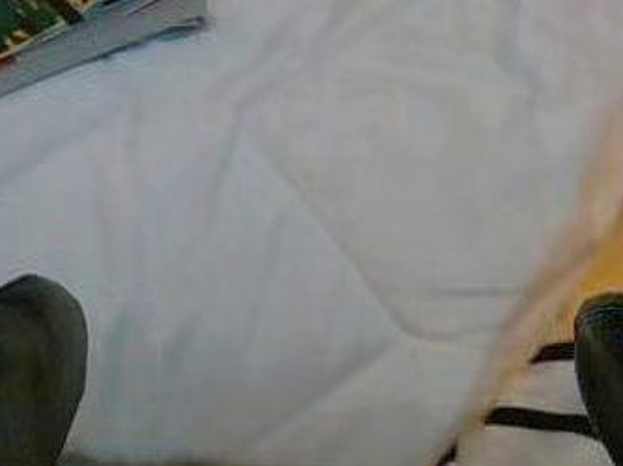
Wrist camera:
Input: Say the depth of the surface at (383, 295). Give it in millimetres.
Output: ~235 millimeters
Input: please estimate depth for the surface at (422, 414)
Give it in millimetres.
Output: ~235 millimeters
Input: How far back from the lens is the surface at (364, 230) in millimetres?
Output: ~238 millimeters
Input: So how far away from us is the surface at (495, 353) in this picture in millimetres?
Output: ~232 millimeters
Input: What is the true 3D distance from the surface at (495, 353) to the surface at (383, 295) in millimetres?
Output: ~38 millimeters
